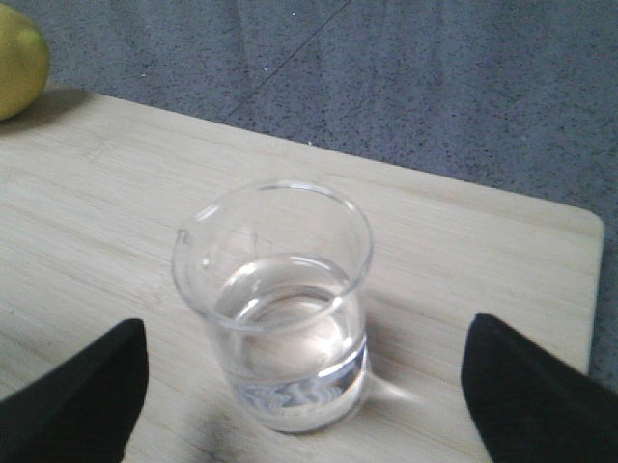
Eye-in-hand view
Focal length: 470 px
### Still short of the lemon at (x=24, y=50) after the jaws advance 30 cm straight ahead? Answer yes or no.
No.

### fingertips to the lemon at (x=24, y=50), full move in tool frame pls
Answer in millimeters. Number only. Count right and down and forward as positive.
-156, -67, 181

